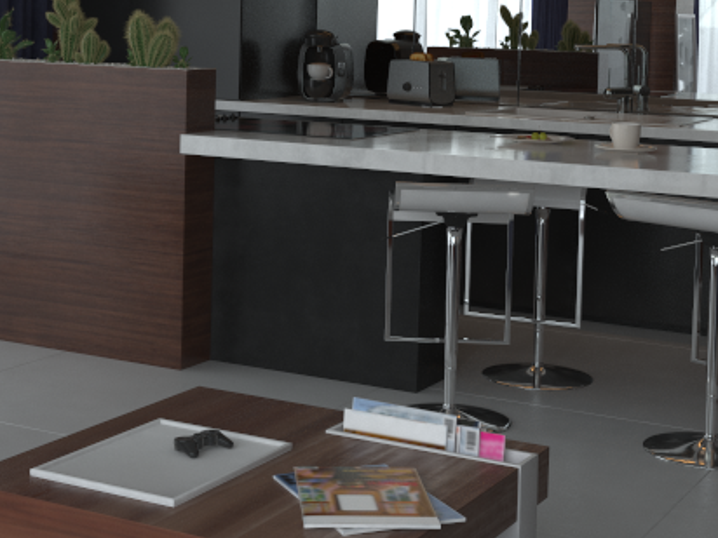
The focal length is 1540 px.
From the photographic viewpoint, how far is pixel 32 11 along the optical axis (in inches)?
264

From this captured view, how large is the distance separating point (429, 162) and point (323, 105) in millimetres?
2001

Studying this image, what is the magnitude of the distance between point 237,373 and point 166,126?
820 millimetres

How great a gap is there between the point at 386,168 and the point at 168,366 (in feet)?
3.40

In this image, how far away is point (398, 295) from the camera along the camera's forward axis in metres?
4.78

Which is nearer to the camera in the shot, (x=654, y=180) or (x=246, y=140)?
(x=654, y=180)

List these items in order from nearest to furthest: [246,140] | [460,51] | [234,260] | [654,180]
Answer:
1. [654,180]
2. [246,140]
3. [234,260]
4. [460,51]

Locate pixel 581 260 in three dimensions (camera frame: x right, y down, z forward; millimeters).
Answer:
(671, -32, 4754)

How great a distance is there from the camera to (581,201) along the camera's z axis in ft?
15.5

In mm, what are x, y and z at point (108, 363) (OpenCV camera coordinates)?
(-814, 304, 5028)

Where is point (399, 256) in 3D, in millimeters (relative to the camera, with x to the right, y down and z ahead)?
(124, -40, 4756)

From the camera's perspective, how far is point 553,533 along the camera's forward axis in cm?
360

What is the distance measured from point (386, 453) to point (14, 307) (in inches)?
102

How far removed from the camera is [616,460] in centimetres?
419

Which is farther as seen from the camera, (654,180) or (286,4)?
(286,4)

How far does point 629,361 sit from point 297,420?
7.92 ft

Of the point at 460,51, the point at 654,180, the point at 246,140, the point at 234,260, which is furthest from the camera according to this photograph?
the point at 460,51

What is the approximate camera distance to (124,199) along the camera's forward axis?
4.98 metres

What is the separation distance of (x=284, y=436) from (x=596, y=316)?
10.1 ft

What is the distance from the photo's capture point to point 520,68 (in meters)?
6.62

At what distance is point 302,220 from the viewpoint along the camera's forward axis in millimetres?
4892

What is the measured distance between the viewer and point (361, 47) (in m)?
6.94
